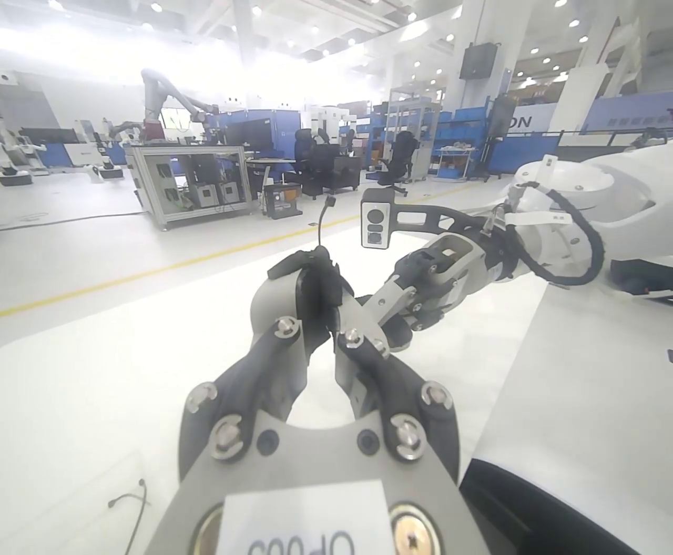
Point (587, 470) has a depth from the camera of 75.5 cm.
Point (273, 121) has a depth from the camera of 314.8 cm.
Point (199, 312) has a depth from the camera of 46.9 cm.
Point (515, 468) has a depth from the camera of 59.1 cm.
Point (513, 318) has a depth from the camera of 43.7 cm.
Point (191, 472) has a depth from the camera of 5.5 cm.
